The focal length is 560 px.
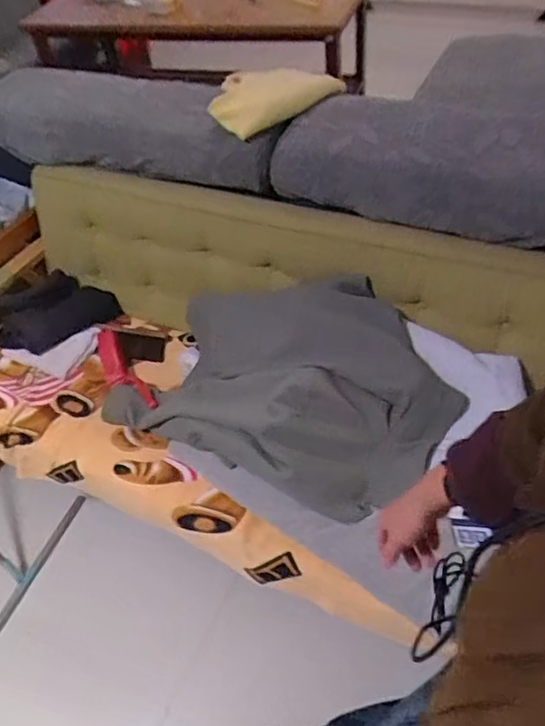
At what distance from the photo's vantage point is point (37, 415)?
4.596 ft

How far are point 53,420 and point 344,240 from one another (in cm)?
81.0

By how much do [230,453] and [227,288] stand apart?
514 mm

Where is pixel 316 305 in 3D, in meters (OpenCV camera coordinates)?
(0.094, -0.121, 1.201)

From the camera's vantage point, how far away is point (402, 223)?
117.1 cm

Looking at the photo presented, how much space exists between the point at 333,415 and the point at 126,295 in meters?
0.76

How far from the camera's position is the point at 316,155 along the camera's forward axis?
1.21 m

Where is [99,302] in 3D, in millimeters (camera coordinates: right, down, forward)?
(-486, -171, 1588)

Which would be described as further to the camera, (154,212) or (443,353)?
(154,212)

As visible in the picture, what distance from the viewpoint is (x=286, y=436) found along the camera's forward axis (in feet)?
3.57

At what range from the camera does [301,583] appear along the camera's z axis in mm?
1106

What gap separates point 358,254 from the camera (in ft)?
4.03

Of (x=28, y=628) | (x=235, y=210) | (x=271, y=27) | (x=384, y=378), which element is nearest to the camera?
(x=384, y=378)

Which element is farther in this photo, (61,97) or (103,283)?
(103,283)

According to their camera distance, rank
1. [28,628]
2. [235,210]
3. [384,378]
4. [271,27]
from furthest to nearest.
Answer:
1. [271,27]
2. [28,628]
3. [235,210]
4. [384,378]

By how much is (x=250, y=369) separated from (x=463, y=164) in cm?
61.0

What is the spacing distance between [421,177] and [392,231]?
0.410 ft

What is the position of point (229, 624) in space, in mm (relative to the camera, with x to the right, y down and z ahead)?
(-123, 742, 1599)

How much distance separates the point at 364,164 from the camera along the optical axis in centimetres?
119.7

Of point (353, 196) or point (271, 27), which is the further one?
point (271, 27)

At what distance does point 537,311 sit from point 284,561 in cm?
71.1

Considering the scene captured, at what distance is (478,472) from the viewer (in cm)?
52.3

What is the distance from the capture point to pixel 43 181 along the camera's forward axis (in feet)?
5.12
